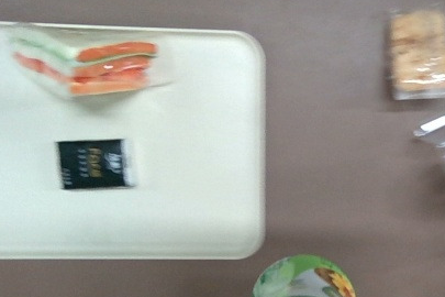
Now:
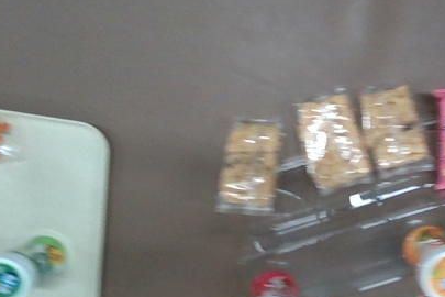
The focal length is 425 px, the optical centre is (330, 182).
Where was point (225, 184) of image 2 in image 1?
[403, 70]
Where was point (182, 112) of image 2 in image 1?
[335, 11]
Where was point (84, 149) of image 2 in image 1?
[236, 62]
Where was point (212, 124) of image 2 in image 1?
[367, 20]
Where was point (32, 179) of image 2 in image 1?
[183, 104]
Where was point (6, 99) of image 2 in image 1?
[151, 19]
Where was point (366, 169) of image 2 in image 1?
out of view
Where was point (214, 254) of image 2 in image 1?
[380, 163]
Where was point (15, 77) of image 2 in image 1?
out of view
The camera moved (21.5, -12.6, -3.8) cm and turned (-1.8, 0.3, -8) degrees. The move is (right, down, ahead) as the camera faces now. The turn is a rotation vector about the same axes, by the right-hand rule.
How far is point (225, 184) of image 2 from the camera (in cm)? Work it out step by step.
In image 1: (403, 70)
Lens distortion: small
Corrected for the turn = (403, 70) rotated by (1.8, -0.3, 8) degrees = (417, 67)
Shift in x = 417 - 225 = 192 px
Pixels from centre = 417 - 330 = 87 px
Depth = (focal length * move right - pixels from centre * move ahead) / shift = (425 * 21.5 - 87 * (-3.8)) / 192 = (9137.5 - (-330.6)) / 192 = 9468.1 / 192 = 49.3 cm
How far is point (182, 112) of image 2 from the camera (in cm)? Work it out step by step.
In image 1: (335, 11)
Lens distortion: small
Corrected for the turn = (335, 11) rotated by (1.8, -0.3, 8) degrees = (358, -2)
Shift in x = 358 - 182 = 176 px
Pixels from centre = 358 - 330 = 28 px
Depth = (focal length * move right - pixels from centre * move ahead) / shift = (425 * 21.5 - 28 * (-3.8)) / 176 = (9137.5 - (-106.4)) / 176 = 9243.9 / 176 = 52.5 cm
